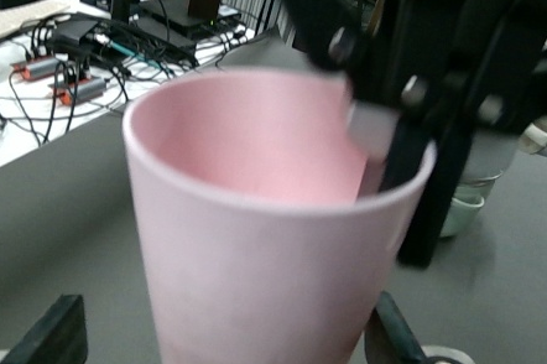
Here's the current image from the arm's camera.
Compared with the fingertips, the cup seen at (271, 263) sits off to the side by 1.4 centimetres right.
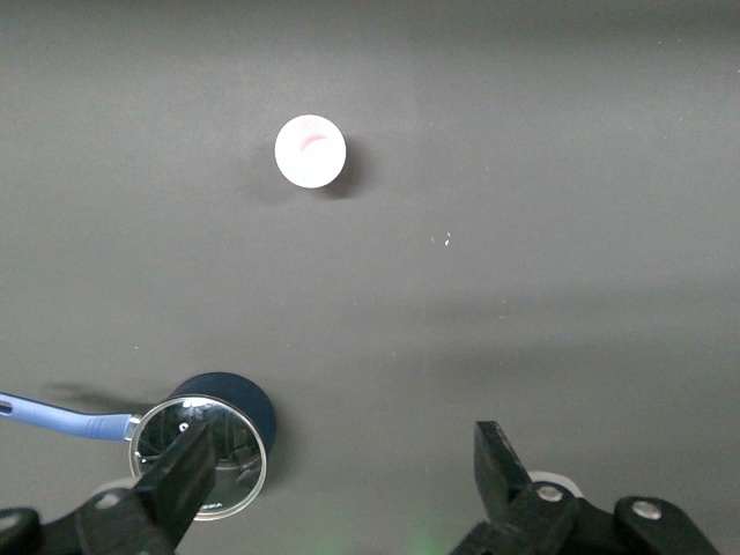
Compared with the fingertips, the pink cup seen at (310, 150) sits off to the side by 6.0 centimetres left.
